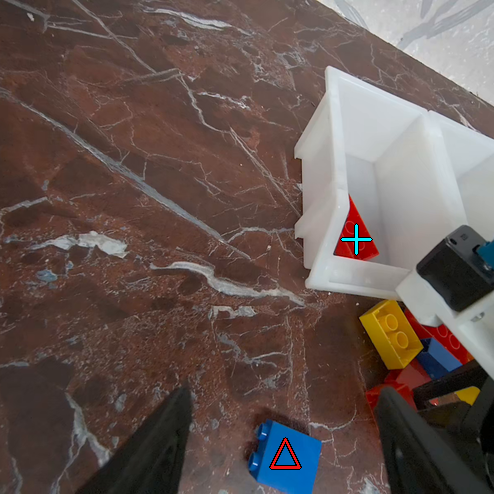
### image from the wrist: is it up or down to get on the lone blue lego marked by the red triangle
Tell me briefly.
Down from the camera's view.

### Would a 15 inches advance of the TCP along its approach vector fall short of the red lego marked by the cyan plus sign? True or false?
false

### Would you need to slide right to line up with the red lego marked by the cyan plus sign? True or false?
true

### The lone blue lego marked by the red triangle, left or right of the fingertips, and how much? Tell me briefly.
From here, 0.1 inches to the right.

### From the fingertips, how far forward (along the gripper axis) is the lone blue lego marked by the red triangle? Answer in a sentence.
The lone blue lego marked by the red triangle is 1.7 inches ahead.

